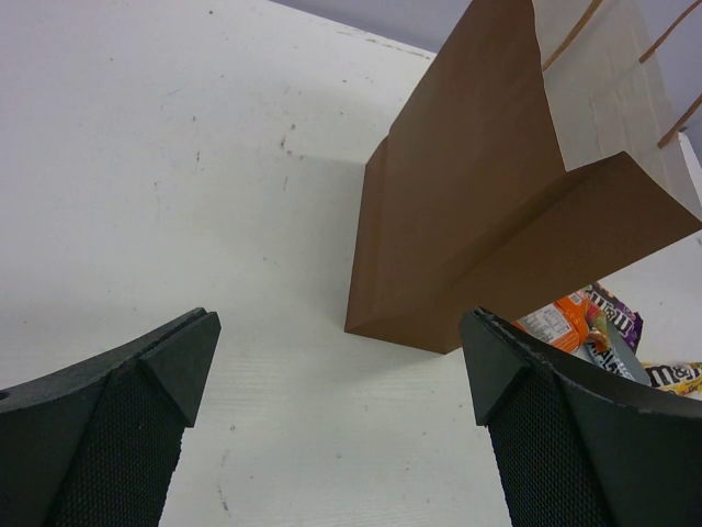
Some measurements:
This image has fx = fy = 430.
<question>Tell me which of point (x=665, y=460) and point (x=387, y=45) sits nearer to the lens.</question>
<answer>point (x=665, y=460)</answer>
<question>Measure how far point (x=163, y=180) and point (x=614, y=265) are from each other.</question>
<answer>~38.2cm</answer>
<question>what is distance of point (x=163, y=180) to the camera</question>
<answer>~40.8cm</answer>
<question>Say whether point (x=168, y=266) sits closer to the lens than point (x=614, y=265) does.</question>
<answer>no</answer>
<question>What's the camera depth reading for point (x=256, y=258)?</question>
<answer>~41.0cm</answer>
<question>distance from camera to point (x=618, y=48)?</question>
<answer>~25.5cm</answer>
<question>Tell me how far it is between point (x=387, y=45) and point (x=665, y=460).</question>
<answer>~65.4cm</answer>
